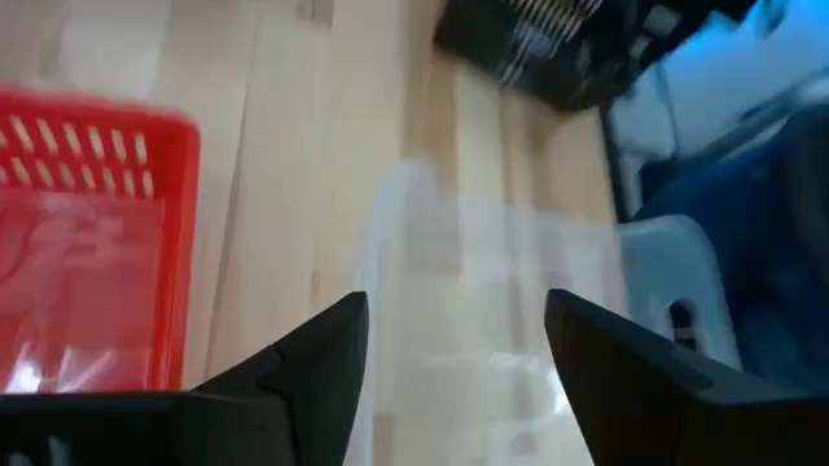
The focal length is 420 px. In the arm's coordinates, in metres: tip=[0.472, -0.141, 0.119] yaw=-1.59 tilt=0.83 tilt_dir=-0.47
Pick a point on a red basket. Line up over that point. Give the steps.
Red basket: pixel (99, 157)
Going straight down, the gripper lands at: (335, 356)
Error right in the picture ≈ -0.109 m
Error up in the picture ≈ 0.068 m
Picture right, in the arm's axes = (cos(yaw), sin(yaw)) = (cos(-1.59), sin(-1.59)) = (-0.019, -1.000)
Picture up, in the arm's axes = (-sin(yaw), cos(yaw)) = (1.000, -0.019)
Move = error right × picture right + error up × picture up = -0.109 × (-0.019, -1.000) + 0.068 × (1.000, -0.019) = (0.070, 0.108) m
Target = tip + move = (0.472, -0.141) + (0.070, 0.108) = (0.542, -0.033) m
Length of the move = √(0.070² + 0.108²) = 0.129 m
Lined up before the move (within 0.02 m)? 0.129 ≥ 0.02, so no
